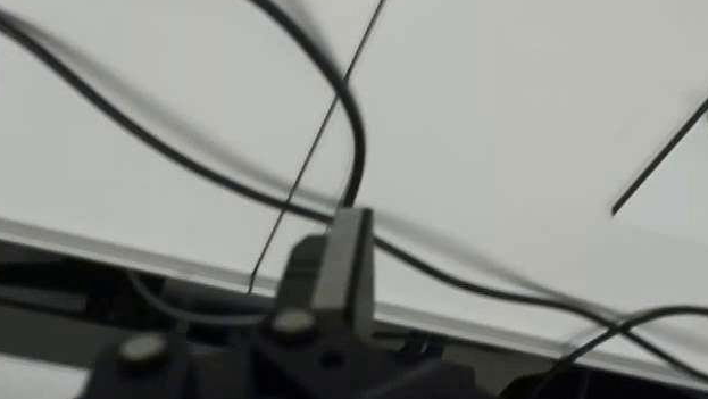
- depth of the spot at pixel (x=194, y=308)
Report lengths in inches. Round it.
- Approximately 26 inches
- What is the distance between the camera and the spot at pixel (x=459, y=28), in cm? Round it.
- Approximately 41 centimeters
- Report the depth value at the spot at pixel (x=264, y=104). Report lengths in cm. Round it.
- Approximately 46 centimeters
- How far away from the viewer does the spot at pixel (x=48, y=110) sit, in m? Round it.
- Approximately 0.47 meters
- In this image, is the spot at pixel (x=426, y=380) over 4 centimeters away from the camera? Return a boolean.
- True
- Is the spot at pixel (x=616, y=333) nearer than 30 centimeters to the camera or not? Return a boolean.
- False
